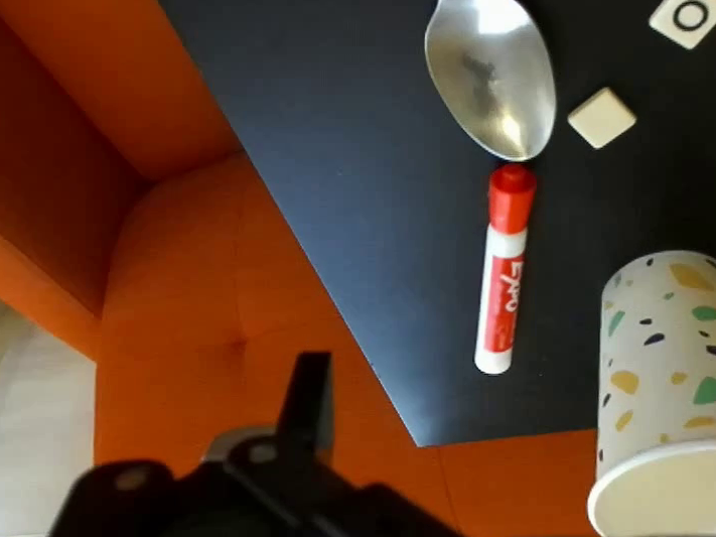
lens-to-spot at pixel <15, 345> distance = 43.3 inches
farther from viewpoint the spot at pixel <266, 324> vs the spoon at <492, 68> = the spot at pixel <266, 324>
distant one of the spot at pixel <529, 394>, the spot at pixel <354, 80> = the spot at pixel <529, 394>
